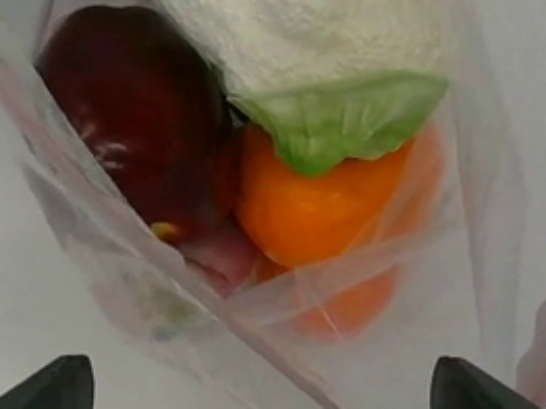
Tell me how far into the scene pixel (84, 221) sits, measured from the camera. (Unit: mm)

396 millimeters

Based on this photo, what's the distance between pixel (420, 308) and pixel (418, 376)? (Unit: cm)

3.6 centimeters

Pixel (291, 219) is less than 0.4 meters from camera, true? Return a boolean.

true

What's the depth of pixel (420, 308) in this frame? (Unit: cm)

43.1 centimeters

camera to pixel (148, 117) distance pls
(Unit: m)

0.255 meters

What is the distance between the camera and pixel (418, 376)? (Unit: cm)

42.4 centimeters

